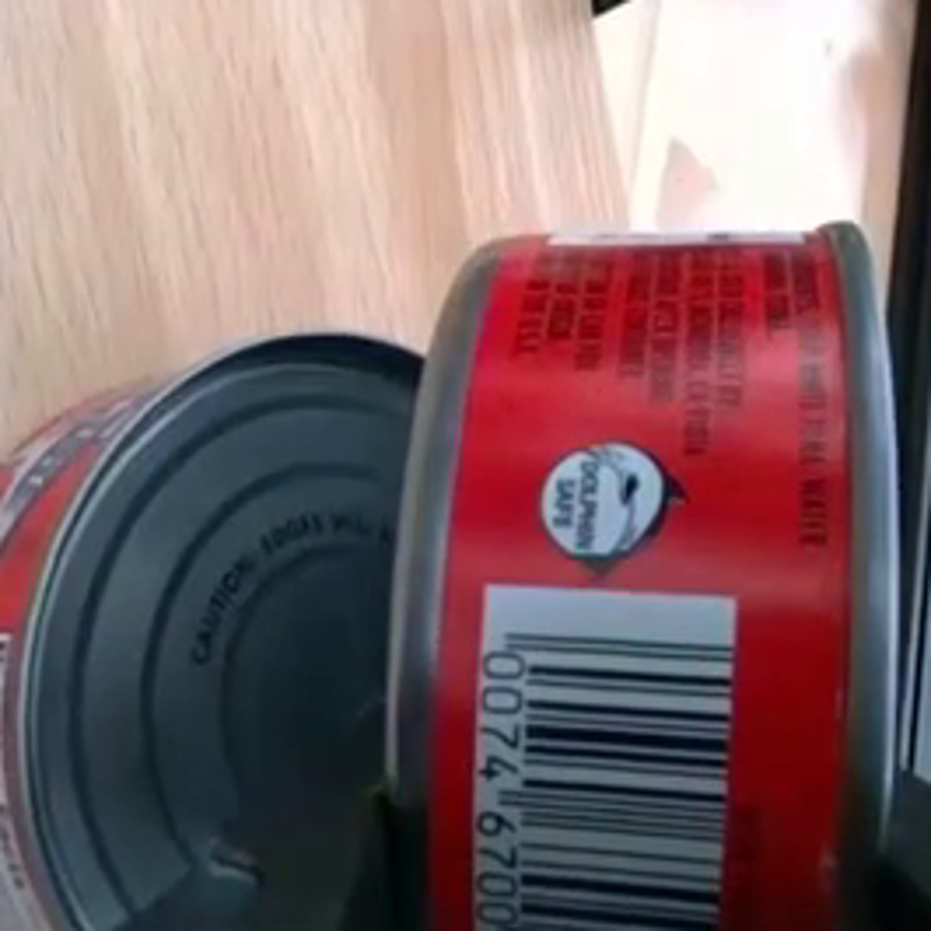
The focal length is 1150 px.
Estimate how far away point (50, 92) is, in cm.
14.8
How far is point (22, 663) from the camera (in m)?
0.107
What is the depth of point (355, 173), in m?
0.184
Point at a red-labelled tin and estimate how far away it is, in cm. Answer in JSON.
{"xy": [645, 603], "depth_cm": 7.6}
